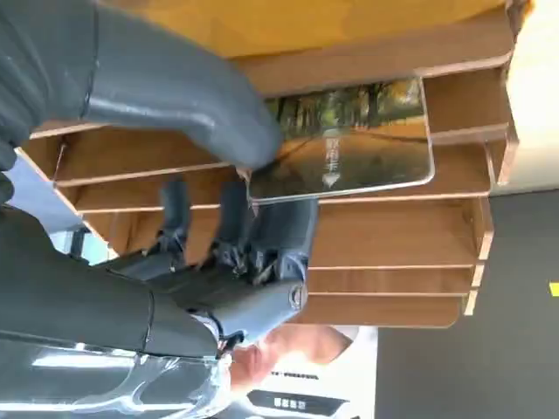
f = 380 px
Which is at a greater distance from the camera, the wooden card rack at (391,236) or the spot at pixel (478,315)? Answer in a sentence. Comparing how far the wooden card rack at (391,236) and the spot at pixel (478,315) are from the camera, the farther is the spot at pixel (478,315).
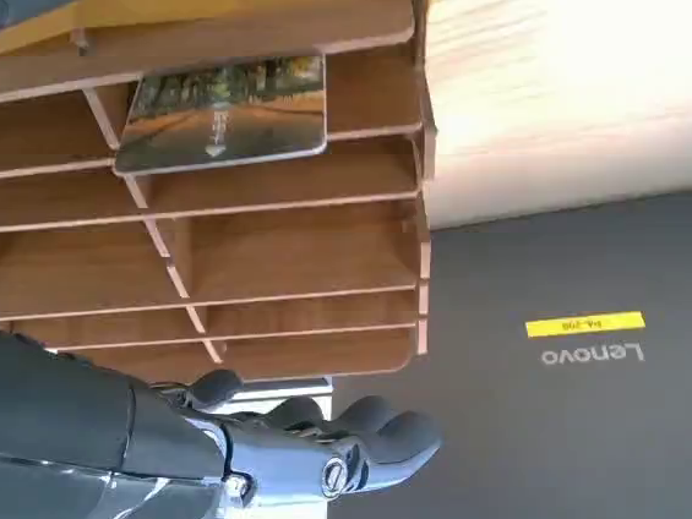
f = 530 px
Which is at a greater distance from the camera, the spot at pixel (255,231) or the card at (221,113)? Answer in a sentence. Comparing how far the spot at pixel (255,231) and the card at (221,113) are from the camera, the farther is the spot at pixel (255,231).
